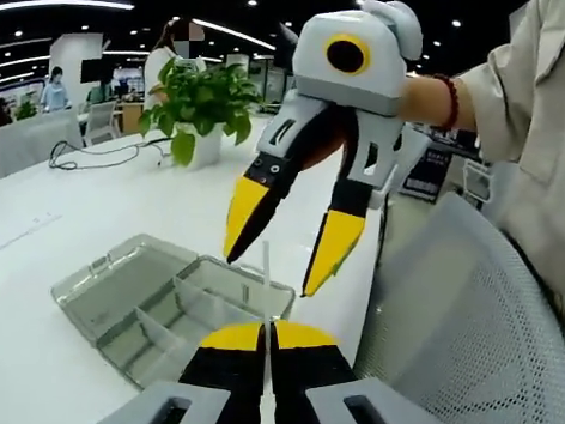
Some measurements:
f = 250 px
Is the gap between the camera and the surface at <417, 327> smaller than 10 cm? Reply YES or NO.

NO

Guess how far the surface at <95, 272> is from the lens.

The camera's distance to the surface at <95, 272> comes out to 23.7 cm.

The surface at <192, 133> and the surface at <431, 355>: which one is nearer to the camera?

Comparing how far the surface at <192, 133> and the surface at <431, 355> are from the camera, the nearer is the surface at <431, 355>.

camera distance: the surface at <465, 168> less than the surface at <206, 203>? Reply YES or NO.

NO

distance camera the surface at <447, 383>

The z-distance from the camera to the surface at <447, 383> is 13.1 cm.

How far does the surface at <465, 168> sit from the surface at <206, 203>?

The straight-line distance between the surface at <206, 203> and the surface at <465, 168> is 222.6 cm.

